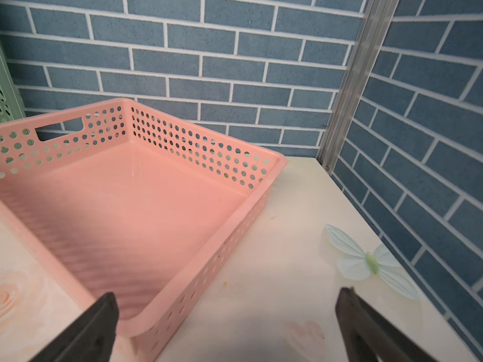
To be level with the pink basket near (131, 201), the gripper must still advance 20.4 centimeters.
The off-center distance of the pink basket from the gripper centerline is 13.2 centimeters left.
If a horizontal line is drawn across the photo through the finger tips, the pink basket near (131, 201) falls above it.
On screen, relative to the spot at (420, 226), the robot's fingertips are lower.
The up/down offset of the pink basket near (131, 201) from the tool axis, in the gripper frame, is 9.0 centimeters down.
